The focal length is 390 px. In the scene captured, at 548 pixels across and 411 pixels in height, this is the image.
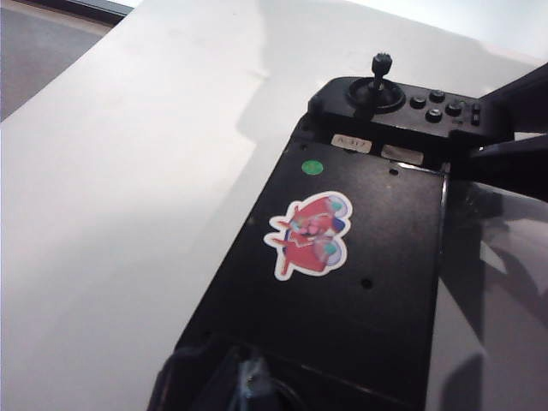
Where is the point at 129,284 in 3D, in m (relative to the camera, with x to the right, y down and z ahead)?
(-0.065, 0.034, 0.167)

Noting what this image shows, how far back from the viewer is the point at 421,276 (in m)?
0.15

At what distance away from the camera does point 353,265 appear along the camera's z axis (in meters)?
0.15

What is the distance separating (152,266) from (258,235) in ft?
0.17

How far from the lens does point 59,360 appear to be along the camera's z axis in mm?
144

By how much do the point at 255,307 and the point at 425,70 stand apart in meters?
0.27

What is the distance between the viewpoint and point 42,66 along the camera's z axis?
130.9 centimetres

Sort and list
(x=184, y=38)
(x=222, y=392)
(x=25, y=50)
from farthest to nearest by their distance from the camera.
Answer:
(x=25, y=50), (x=184, y=38), (x=222, y=392)

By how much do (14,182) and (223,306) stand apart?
130 mm

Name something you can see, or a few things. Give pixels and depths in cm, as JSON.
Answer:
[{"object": "remote control", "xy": [342, 283], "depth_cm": 14.7}, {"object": "pinkish-red sticker", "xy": [310, 235], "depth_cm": 16.1}]

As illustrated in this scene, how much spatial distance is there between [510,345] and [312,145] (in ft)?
0.43

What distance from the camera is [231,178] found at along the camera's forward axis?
0.21 metres

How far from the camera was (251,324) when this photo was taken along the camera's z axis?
0.13 m

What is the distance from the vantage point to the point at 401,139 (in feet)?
0.65

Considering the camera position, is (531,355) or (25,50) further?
(25,50)

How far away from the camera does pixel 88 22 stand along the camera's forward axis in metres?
1.52

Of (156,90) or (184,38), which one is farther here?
(184,38)

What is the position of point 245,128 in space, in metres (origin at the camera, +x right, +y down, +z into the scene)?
(-0.022, -0.048, 0.242)
